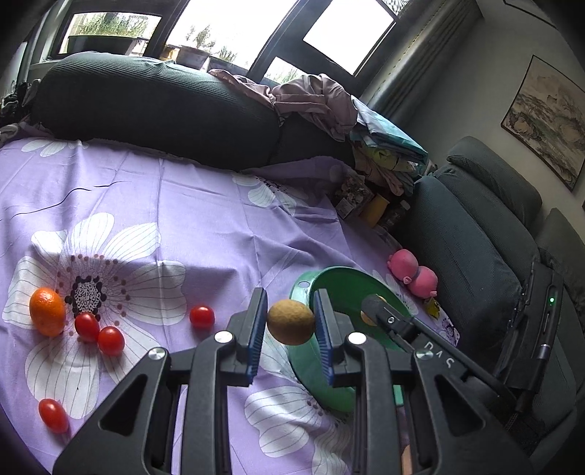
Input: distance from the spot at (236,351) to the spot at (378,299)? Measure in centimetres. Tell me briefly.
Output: The straight-line distance between the spot at (236,351) and the spot at (378,299) is 12.7 cm.
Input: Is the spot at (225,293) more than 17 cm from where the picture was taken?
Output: yes
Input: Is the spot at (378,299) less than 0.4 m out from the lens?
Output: yes
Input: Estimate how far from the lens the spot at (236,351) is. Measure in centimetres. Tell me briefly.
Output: The distance from the camera to the spot at (236,351) is 7.4 cm.
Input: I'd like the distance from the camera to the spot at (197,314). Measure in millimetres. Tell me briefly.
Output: The spot at (197,314) is at a depth of 213 mm.
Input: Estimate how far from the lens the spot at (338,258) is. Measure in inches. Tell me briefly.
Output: The estimated depth of the spot at (338,258) from the camera is 17.1 in.
